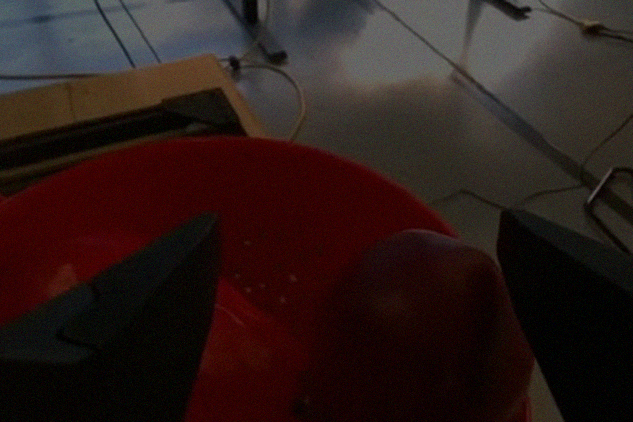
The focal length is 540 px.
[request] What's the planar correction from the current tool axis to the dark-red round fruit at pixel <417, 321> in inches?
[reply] right 0.3 and down 0.5
